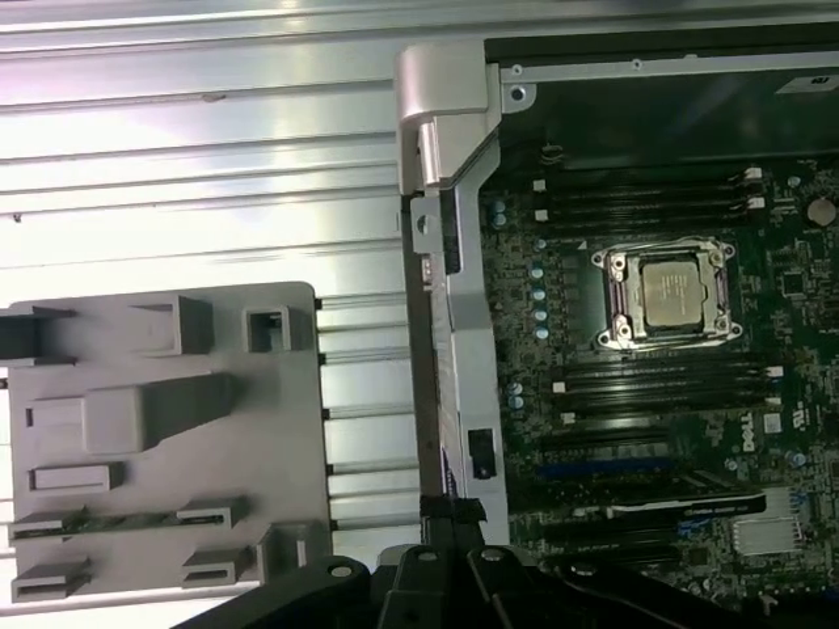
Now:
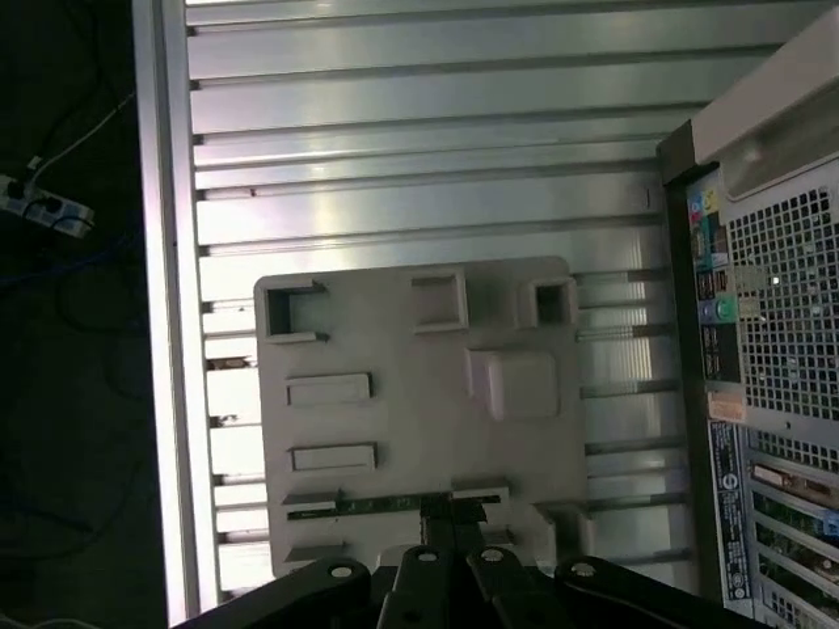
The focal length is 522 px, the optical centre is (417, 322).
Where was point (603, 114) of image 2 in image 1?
[357, 142]
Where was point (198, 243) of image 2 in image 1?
out of view
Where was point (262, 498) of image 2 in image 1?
[7, 518]
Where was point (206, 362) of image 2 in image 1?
out of view
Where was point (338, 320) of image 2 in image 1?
[82, 343]
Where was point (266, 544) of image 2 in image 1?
[12, 562]
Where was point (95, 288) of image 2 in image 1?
hidden
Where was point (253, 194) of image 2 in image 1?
[17, 220]
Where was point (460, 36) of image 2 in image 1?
[218, 67]
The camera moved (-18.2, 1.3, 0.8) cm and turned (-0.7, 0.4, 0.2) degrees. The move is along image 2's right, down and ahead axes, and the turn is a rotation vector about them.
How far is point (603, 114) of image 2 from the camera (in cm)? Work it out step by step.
In image 1: (357, 142)
Lens distortion: small
With the camera's turn undone = (357, 142) rotated by (0.7, -0.4, -0.2) degrees = (352, 135)
Shift in x = 352 - 603 = -251 px
Pixels from centre = 352 - 417 = -65 px
Depth = (focal length · move right - pixels from centre · move ahead) / shift = (522 · (-18.2) - (-65) · 0.8) / (-251) = (-9500.4 - (-52)) / (-251) = -9448.4 / (-251) = 37.6 cm
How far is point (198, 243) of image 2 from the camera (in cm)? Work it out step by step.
In image 1: out of view, so can't triangulate
Estimated depth ≈ 36.5 cm
